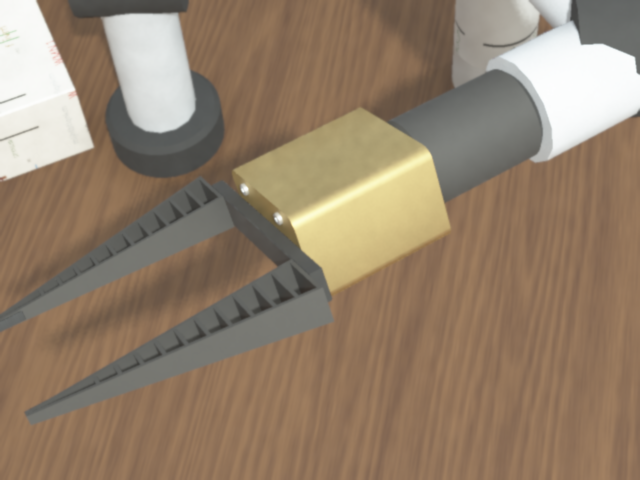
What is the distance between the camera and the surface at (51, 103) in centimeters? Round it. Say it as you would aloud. eighty-eight centimetres
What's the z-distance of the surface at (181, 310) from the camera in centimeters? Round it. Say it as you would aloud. eighty-four centimetres
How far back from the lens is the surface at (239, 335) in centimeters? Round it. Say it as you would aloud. forty-five centimetres
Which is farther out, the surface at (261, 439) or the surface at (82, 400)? the surface at (261, 439)
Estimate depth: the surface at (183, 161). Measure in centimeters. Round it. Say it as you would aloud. eighty-nine centimetres
